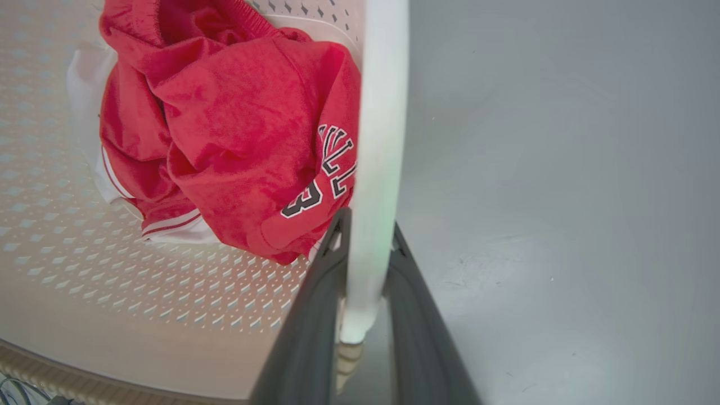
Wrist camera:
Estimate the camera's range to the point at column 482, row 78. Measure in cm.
27.4

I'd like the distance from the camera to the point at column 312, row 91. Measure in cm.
18.1

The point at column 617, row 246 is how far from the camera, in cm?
28.0

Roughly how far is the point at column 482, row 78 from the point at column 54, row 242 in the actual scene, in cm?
39.6

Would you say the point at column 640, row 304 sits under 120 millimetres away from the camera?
No

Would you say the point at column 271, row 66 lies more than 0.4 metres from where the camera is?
No

